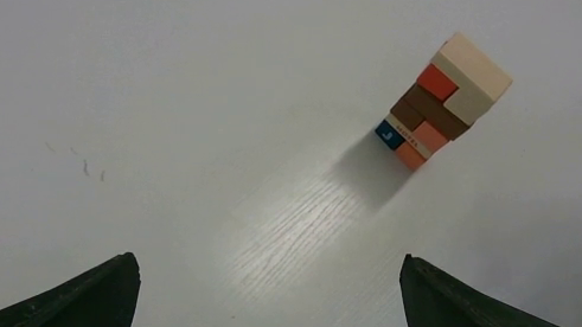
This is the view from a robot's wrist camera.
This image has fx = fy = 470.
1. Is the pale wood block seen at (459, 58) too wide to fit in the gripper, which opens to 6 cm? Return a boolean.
False
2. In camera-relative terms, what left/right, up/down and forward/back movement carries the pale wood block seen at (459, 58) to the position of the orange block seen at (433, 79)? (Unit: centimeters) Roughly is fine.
1 to the left, 1 down, 3 forward
